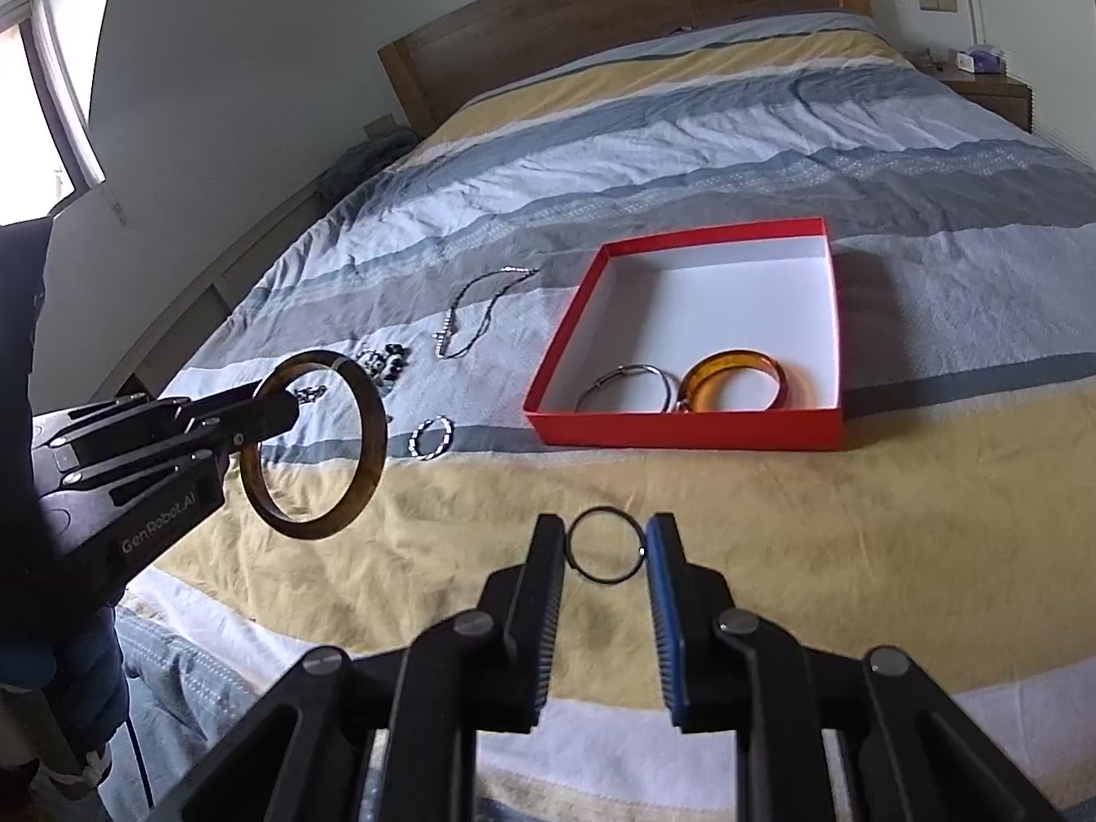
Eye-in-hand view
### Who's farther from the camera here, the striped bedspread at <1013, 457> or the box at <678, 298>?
The box.

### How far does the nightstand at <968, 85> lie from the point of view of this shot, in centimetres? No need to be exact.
106 centimetres.

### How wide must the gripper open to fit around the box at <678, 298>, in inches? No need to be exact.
9 inches.

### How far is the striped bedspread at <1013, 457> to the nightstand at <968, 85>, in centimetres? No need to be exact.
165 centimetres.

